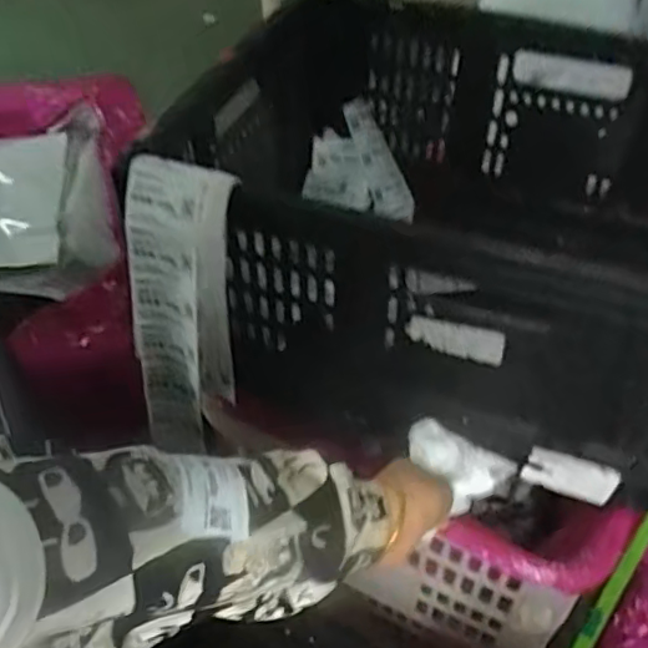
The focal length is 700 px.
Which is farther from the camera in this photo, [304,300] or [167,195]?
[304,300]

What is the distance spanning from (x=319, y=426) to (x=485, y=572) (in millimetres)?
204

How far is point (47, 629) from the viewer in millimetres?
259

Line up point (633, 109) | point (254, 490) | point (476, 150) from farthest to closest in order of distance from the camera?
point (476, 150) > point (633, 109) > point (254, 490)

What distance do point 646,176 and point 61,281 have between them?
63.5cm

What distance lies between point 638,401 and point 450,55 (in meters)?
0.423

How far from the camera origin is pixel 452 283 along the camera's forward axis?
52.7 centimetres

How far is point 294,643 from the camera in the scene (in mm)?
603

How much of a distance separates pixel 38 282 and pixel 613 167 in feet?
2.077

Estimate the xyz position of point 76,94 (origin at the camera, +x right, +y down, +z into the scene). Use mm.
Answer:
(-351, -310, 1090)

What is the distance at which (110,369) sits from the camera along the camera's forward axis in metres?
0.740

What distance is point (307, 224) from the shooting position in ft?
1.853

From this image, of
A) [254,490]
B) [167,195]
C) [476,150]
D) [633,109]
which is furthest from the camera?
[476,150]

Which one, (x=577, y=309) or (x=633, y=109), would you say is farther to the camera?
(x=633, y=109)

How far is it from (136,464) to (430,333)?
310 millimetres

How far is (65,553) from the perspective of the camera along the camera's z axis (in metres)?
0.270

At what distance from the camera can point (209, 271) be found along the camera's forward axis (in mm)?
563

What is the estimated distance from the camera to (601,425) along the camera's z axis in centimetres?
56.0

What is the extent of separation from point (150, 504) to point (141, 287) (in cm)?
30.8

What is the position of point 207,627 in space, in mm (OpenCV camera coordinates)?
(-109, 282, 609)

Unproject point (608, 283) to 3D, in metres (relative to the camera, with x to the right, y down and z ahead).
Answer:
(0.182, -0.022, 0.468)

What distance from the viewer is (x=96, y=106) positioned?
1089 millimetres

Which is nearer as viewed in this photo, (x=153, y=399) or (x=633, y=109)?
(x=153, y=399)
